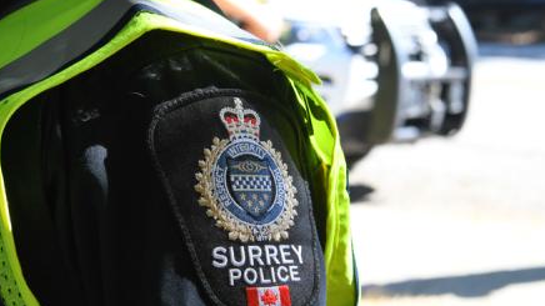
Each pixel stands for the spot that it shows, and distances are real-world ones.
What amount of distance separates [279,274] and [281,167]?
8cm

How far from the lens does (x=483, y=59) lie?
15336mm

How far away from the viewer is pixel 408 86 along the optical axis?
693cm

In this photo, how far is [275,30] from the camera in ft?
15.2

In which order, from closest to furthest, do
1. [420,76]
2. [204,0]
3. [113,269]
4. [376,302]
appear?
[113,269]
[204,0]
[376,302]
[420,76]

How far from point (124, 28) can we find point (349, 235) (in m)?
0.26

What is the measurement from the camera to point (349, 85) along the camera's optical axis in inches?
288

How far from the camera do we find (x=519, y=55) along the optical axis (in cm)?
1600

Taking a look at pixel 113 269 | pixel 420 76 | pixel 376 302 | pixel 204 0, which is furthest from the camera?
pixel 420 76

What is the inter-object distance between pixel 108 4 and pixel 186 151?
15 cm

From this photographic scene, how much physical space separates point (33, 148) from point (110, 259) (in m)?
0.12

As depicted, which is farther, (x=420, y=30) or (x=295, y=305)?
(x=420, y=30)

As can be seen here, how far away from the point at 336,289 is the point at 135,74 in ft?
0.86

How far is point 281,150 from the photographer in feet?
3.20

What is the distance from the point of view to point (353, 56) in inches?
293

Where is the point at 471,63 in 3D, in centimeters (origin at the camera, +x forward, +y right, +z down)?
(737, 116, -52)

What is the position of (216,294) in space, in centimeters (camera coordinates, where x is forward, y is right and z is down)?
(91, -4, 10)

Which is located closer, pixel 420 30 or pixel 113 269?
pixel 113 269

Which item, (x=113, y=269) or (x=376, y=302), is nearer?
(x=113, y=269)

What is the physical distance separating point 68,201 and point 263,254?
15 centimetres

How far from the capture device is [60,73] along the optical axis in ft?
3.12

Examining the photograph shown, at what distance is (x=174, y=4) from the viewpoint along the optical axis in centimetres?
103

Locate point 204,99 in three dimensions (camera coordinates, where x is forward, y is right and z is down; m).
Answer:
(0.95, -0.05, -0.04)
